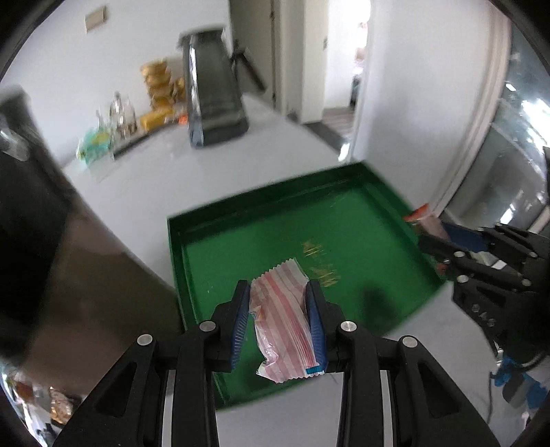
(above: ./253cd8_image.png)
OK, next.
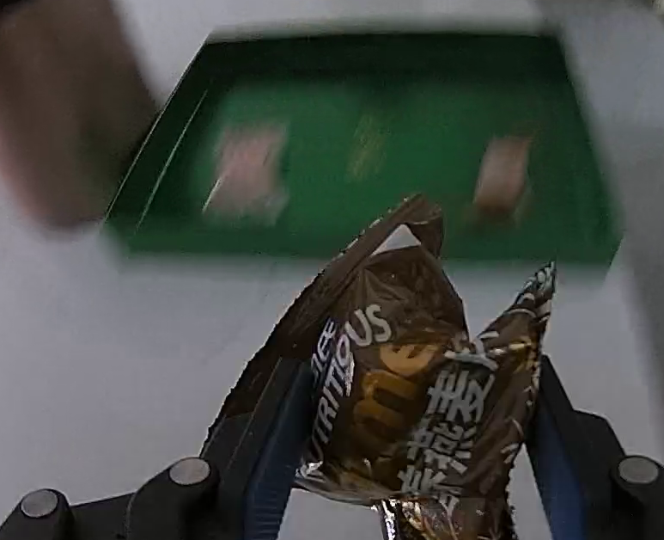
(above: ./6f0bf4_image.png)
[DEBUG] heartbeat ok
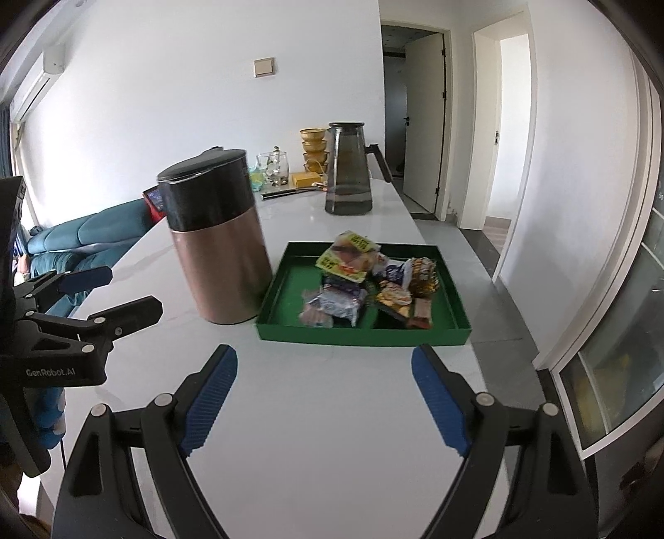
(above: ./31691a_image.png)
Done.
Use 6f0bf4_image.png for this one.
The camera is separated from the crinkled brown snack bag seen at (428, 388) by nine centimetres.
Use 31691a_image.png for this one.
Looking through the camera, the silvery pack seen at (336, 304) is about thirty-four centimetres away.
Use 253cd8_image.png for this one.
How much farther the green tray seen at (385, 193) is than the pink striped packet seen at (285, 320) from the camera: nineteen centimetres.
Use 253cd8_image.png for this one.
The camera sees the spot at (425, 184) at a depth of one hundred one centimetres.
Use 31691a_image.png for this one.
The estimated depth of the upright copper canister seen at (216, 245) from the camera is thirty centimetres.
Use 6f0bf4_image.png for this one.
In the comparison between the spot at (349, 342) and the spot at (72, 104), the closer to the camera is the spot at (349, 342).
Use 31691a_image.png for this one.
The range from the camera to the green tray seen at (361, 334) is thirty-two centimetres.
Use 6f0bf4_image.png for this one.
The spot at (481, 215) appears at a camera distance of twenty-nine centimetres.
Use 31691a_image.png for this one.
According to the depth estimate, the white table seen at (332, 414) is twenty-six centimetres from the camera.
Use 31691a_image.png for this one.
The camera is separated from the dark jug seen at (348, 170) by sixty-one centimetres.
